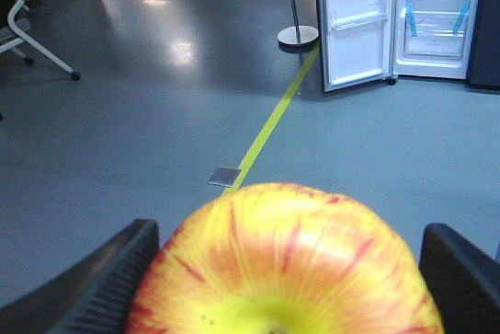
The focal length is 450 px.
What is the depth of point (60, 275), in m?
0.09
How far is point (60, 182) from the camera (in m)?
2.04
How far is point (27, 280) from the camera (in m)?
1.63
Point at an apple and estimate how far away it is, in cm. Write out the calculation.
Position in the image: (282, 280)
Opposite edges: (143, 279), (422, 279)
Size in the image = 422 - 143 = 279 px
Real size ≈ 5.9 cm
Distance from the camera = focal length * real size / size in the image = 450 * 5.9 / 279 = 9.5 cm
